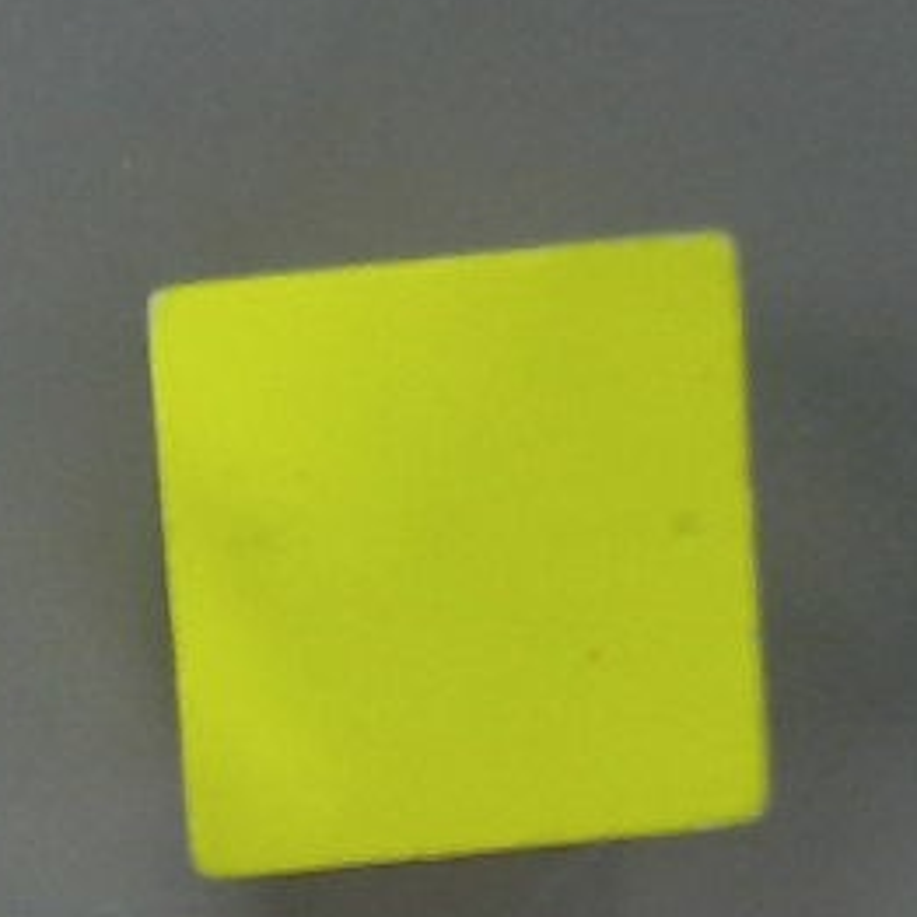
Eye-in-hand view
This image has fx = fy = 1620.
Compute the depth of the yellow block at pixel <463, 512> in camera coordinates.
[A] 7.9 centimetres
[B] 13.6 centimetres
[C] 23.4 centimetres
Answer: [B]
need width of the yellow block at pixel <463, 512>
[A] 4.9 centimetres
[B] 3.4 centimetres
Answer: [A]
